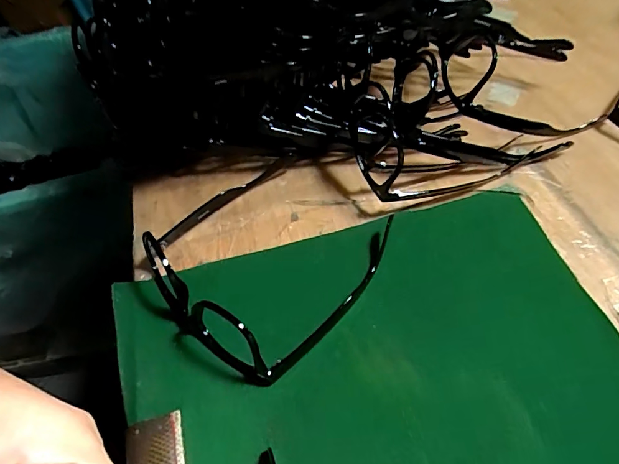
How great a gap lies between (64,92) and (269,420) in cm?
83.1

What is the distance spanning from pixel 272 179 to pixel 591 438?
0.973ft

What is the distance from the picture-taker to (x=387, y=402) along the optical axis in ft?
0.843

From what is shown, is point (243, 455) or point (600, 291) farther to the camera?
point (600, 291)

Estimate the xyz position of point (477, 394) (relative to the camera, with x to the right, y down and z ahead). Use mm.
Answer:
(105, 101, 258)

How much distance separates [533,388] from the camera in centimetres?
25.7

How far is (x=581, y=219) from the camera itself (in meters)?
0.329

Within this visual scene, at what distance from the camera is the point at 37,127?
0.895 meters

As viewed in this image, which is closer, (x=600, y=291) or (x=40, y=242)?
(x=600, y=291)

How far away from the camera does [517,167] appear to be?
364 mm

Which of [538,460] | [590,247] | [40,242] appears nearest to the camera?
[538,460]

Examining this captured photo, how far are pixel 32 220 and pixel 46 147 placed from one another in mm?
437

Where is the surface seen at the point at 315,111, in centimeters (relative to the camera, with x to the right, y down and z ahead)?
(0.5, -10.4, 35.8)

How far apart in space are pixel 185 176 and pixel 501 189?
11.18 inches

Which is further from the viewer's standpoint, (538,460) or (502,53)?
(502,53)

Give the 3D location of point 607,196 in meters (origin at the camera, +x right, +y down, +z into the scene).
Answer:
(0.248, -0.029, 0.339)

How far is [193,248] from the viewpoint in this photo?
1.141 feet

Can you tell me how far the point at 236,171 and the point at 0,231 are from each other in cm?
38.3

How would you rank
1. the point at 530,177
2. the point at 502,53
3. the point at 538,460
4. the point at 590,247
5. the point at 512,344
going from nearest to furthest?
the point at 538,460 → the point at 512,344 → the point at 590,247 → the point at 530,177 → the point at 502,53

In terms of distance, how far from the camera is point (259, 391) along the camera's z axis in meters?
0.270

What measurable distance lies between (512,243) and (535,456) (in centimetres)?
14.9

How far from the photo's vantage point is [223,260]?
335 mm

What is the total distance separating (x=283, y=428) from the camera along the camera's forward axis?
0.837ft
